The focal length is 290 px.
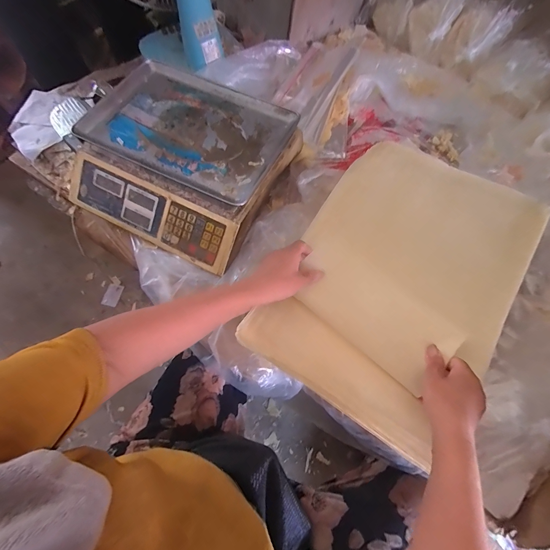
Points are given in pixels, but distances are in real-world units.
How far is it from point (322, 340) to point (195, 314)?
190 millimetres

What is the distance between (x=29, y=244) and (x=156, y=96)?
842mm

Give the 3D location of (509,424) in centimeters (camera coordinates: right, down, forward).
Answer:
(31.3, 19.9, 38.4)

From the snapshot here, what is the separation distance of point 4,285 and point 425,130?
1378mm

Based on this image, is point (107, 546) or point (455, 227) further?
point (455, 227)

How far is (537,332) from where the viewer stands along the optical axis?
47.2 centimetres

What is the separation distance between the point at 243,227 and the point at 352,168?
25.1cm

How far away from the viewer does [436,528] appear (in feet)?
0.910

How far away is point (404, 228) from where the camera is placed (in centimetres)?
50.7

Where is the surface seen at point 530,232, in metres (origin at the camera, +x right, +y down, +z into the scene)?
(0.429, -0.071, 0.483)

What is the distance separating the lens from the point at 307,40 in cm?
71.9

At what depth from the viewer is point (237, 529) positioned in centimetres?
31.8

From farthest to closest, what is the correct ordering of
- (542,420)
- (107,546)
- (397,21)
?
1. (397,21)
2. (542,420)
3. (107,546)

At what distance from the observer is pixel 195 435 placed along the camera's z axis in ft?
1.507

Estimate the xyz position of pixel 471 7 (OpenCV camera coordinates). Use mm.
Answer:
(422, -572, 616)

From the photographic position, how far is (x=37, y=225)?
3.487ft

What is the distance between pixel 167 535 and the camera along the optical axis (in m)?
0.259

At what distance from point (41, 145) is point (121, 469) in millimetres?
732

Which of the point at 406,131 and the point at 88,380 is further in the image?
the point at 406,131

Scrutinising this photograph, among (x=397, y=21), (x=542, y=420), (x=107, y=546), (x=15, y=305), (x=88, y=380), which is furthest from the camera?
(x=15, y=305)

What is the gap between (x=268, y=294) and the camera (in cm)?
39.1

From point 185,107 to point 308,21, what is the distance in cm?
40.9

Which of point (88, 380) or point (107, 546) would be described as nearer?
point (107, 546)
